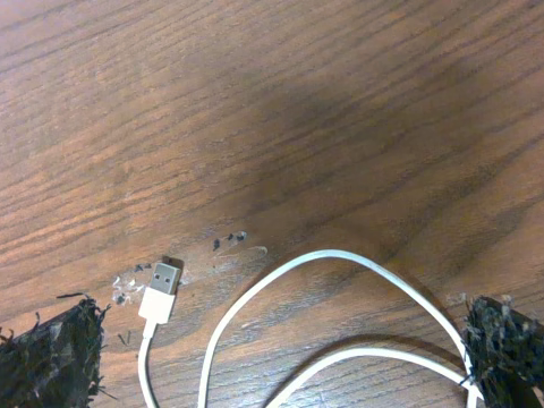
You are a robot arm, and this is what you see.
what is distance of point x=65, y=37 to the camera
221mm.
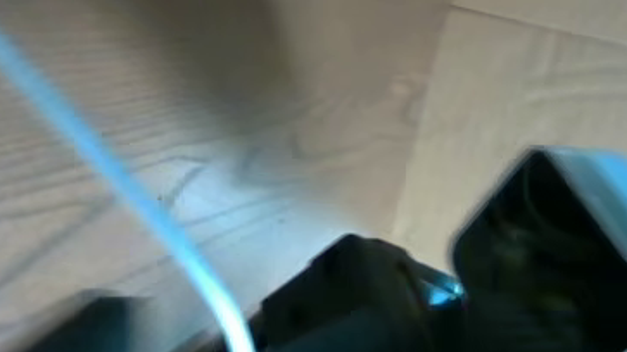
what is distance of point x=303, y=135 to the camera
537mm.
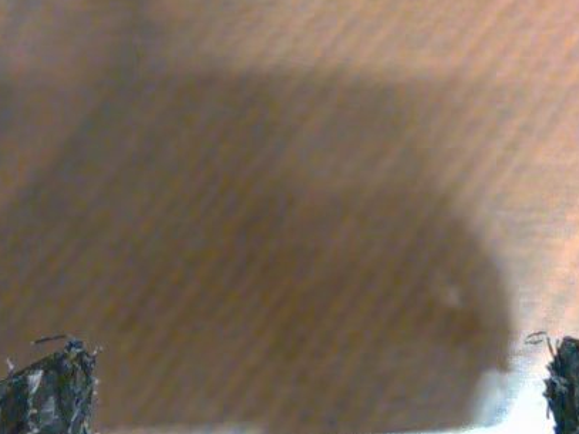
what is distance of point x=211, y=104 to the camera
109mm.
